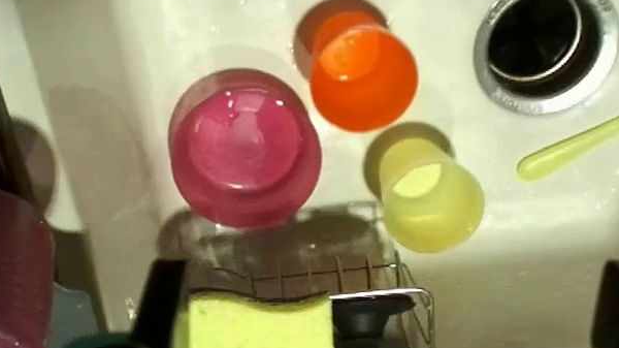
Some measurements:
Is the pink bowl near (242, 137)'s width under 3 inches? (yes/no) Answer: no
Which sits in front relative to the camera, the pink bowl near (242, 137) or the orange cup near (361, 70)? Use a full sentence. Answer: Of the orange cup near (361, 70) and the pink bowl near (242, 137), the one nearer the lens is the orange cup.
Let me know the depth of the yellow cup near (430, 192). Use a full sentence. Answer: The range from the camera to the yellow cup near (430, 192) is 23.4 inches.
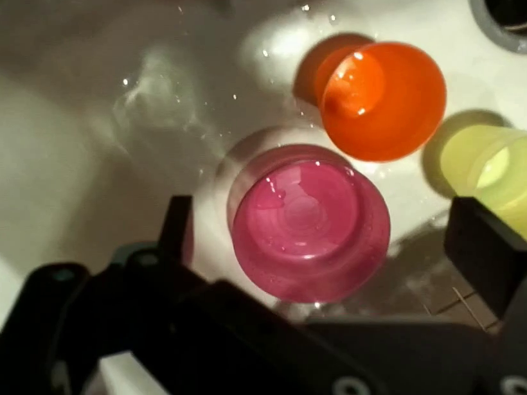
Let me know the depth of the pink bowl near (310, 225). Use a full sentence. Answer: The range from the camera to the pink bowl near (310, 225) is 15.6 inches.
